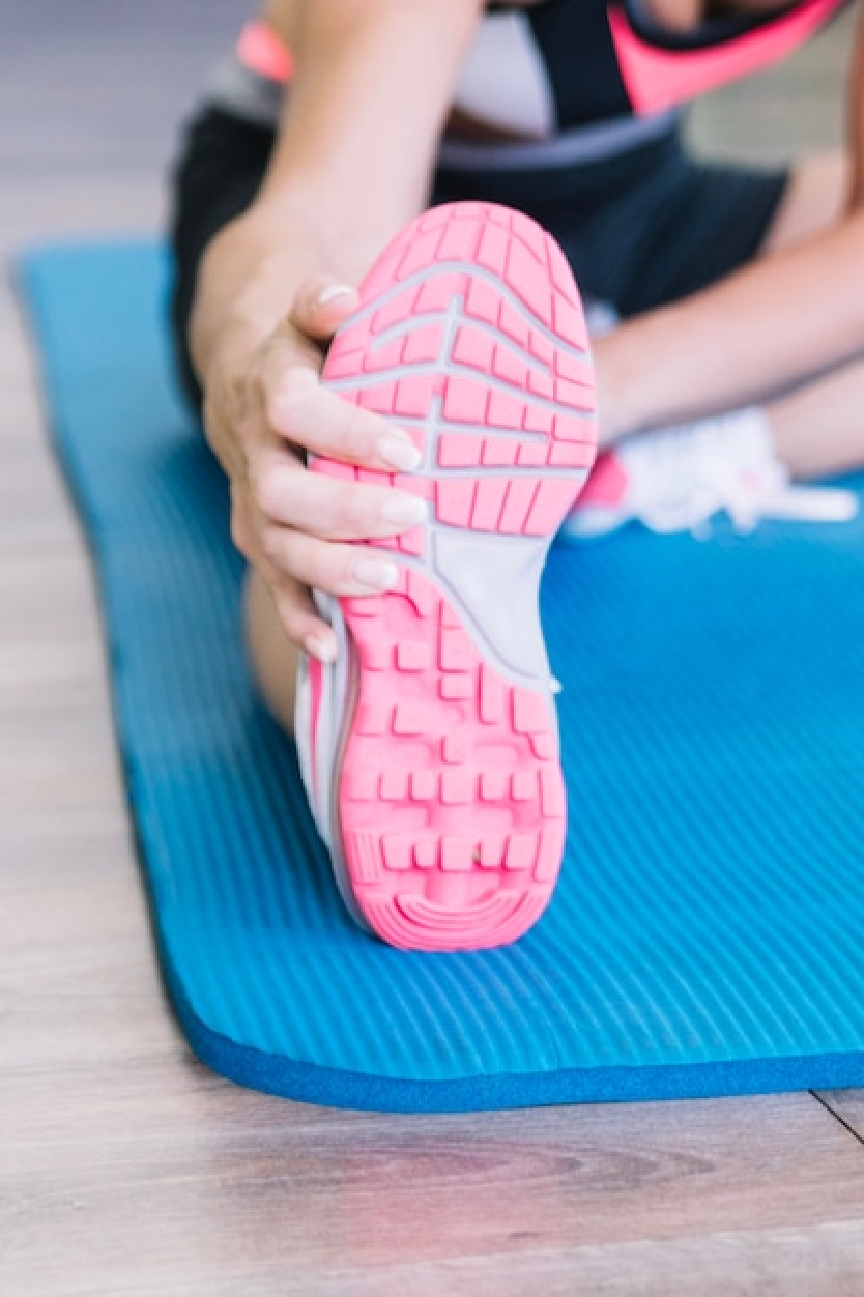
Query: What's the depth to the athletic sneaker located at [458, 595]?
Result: Roughly 1.2m.
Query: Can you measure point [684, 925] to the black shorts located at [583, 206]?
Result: Roughly 0.6m.
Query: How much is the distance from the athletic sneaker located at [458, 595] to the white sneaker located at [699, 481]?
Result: Roughly 0.5m.
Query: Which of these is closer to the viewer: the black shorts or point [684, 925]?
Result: Point [684, 925].
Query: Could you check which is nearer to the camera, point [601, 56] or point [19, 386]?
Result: Point [601, 56].
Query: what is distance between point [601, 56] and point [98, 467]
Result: Roughly 0.4m.
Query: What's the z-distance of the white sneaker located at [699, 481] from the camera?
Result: Roughly 1.7m.
